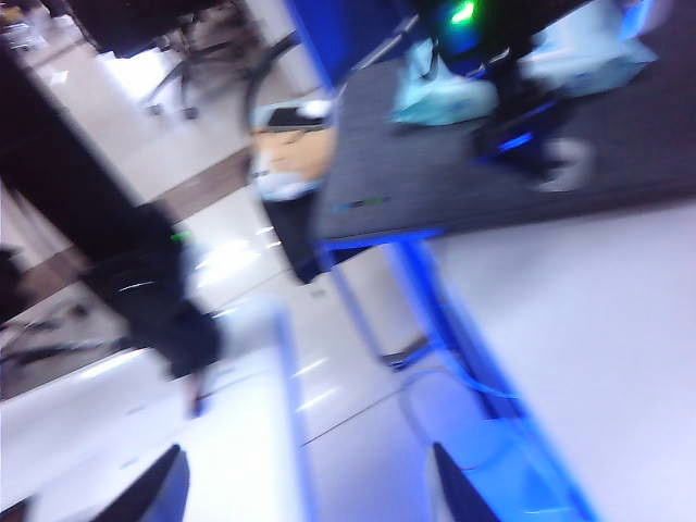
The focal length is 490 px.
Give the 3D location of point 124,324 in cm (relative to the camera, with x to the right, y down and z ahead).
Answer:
(-17.8, 5.1, 38.6)

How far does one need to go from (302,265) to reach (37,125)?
61.7 cm

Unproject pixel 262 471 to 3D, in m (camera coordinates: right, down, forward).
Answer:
(-0.069, 0.159, 0.372)

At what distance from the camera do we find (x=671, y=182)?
0.38 meters

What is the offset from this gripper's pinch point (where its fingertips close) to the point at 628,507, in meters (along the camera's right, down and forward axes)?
(0.162, 0.101, 0.181)

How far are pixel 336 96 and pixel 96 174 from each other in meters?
0.34

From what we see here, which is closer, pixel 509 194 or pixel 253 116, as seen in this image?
pixel 509 194

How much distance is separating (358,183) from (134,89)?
2.71 metres

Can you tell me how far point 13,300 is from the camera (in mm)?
1895

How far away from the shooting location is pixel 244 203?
2.06 metres

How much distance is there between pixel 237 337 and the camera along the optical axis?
0.47m

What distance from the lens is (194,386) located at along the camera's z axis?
452 mm

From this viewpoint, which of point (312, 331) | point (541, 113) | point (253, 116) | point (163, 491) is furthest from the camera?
point (312, 331)

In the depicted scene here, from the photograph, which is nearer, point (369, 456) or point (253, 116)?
point (253, 116)

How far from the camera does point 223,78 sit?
2.62 metres

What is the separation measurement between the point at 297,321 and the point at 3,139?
1276mm

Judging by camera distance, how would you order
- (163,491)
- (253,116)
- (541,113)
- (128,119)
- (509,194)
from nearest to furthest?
(163,491)
(541,113)
(509,194)
(253,116)
(128,119)

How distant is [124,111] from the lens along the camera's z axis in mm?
2695

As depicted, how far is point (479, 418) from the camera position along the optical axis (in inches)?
44.91

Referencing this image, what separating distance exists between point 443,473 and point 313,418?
1.29m

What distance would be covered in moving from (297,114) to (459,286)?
70.9cm

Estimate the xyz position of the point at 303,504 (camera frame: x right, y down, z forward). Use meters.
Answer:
(-0.035, 0.169, 0.344)

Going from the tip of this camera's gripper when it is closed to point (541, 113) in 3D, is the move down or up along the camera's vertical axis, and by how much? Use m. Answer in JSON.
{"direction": "up", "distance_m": 0.122}

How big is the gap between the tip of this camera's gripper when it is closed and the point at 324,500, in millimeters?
1196

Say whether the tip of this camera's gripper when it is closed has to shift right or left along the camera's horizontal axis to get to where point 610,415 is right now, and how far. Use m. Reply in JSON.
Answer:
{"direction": "right", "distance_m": 0.168}

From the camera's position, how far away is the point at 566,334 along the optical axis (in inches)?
13.87

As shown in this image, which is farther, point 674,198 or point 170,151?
point 170,151
